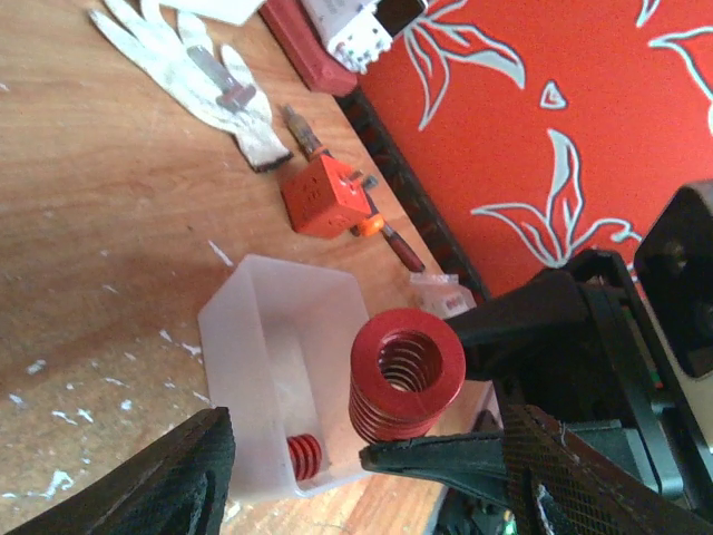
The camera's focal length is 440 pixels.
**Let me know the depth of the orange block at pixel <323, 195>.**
419 mm.

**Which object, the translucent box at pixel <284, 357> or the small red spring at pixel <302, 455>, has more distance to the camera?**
The translucent box.

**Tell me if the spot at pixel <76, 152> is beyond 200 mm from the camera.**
Yep.

